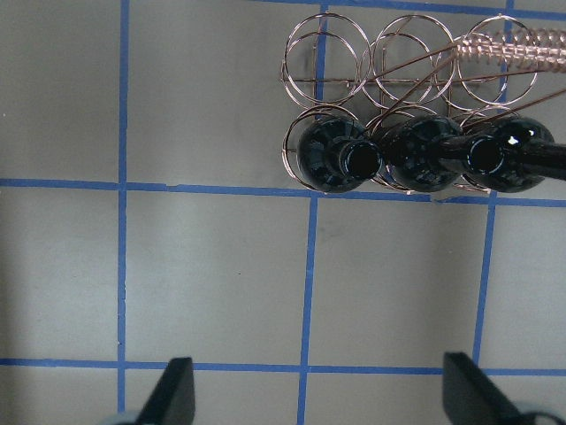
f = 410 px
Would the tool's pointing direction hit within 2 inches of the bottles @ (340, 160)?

no

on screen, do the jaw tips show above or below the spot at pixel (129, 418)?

above

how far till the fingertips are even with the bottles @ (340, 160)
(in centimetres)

12.8 centimetres

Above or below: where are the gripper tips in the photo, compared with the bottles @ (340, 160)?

below

